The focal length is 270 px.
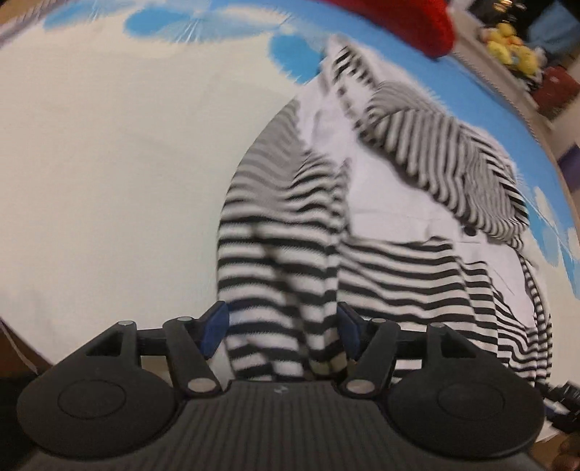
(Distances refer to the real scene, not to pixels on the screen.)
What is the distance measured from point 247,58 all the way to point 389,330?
16.45 inches

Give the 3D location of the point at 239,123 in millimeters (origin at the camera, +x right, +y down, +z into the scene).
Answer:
(-51, -135, 280)

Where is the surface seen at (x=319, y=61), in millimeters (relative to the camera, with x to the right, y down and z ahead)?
(62, -321, 395)

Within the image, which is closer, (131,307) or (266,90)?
(131,307)

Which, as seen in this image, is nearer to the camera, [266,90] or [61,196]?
[61,196]

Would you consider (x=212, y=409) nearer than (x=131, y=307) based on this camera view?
Yes

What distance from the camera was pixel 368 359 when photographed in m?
0.072

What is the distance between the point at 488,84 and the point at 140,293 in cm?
153.3

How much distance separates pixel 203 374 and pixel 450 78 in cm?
98.9

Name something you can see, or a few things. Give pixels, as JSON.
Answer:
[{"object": "small black-and-white striped garment", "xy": [362, 232]}]

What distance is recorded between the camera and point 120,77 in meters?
0.264

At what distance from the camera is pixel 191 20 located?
36.5 cm

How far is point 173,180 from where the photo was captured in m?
0.229

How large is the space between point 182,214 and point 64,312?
13.4 centimetres

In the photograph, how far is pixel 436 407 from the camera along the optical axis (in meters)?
0.046

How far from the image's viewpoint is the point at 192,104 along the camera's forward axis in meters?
0.274

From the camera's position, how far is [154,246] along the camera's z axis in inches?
7.90

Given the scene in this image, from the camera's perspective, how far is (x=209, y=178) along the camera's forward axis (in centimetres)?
24.1
